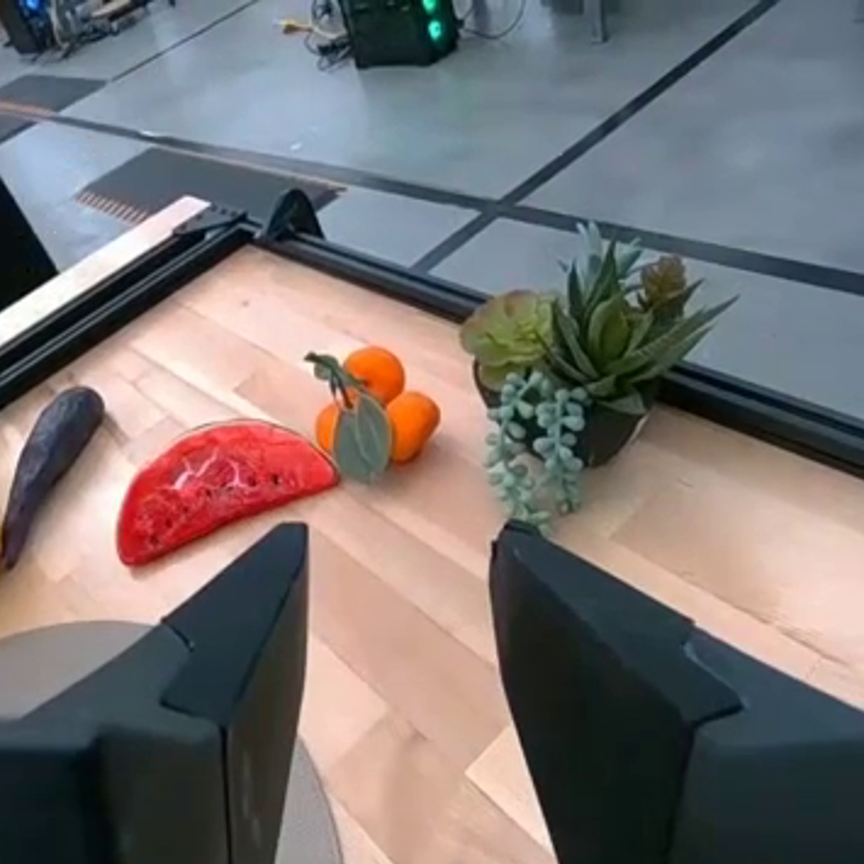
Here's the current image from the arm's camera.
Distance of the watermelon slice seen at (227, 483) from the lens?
0.510 meters

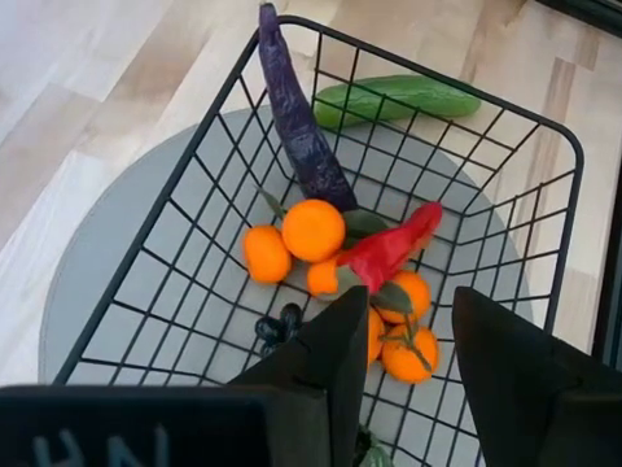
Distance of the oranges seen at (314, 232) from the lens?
0.304 meters

